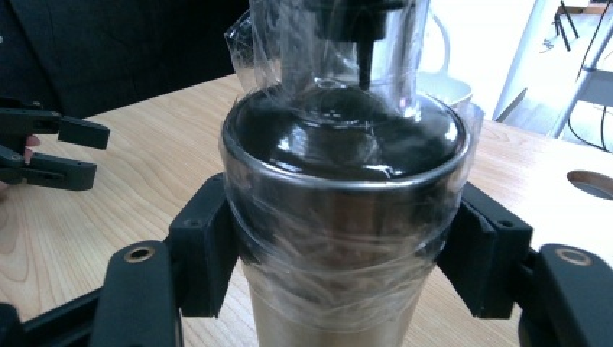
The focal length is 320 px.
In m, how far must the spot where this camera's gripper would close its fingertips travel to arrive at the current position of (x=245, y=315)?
0.13

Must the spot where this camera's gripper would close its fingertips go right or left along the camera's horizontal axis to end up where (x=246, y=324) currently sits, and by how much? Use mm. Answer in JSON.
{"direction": "left", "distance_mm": 46}

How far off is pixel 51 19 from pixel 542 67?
331.1 cm

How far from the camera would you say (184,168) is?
0.34 m

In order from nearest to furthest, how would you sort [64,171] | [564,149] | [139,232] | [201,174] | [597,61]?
[64,171]
[139,232]
[201,174]
[564,149]
[597,61]

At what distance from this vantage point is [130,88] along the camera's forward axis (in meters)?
1.15

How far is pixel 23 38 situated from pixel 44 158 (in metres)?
0.98

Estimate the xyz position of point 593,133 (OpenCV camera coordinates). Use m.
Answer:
(1.552, -0.212, 1.685)

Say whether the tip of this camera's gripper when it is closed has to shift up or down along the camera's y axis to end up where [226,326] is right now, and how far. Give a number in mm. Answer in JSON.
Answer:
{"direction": "down", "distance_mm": 89}

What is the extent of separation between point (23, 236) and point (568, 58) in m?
3.85

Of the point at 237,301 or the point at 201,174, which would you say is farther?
the point at 201,174

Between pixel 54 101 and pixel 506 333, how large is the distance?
1270mm

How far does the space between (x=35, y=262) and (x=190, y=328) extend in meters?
0.14

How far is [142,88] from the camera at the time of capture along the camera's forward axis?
1.18 m

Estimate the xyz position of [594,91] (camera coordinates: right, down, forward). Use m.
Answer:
(1.288, -0.362, 1.393)

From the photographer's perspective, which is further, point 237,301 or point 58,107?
point 58,107

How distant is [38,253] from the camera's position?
0.24m

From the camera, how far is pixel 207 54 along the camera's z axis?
132.7cm

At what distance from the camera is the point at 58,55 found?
959mm

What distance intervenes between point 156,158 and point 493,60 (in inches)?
66.55

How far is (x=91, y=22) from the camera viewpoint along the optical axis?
3.237 feet

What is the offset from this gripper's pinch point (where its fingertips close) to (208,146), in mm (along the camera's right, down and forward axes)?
(-124, -38, 261)

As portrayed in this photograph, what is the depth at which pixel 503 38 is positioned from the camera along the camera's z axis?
1.46 metres

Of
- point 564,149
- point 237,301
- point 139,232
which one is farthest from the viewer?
point 564,149

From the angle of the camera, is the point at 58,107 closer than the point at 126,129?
No

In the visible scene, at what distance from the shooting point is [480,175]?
12.86 inches

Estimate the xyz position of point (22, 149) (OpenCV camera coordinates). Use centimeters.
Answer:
(-25.5, -2.1, 28.1)
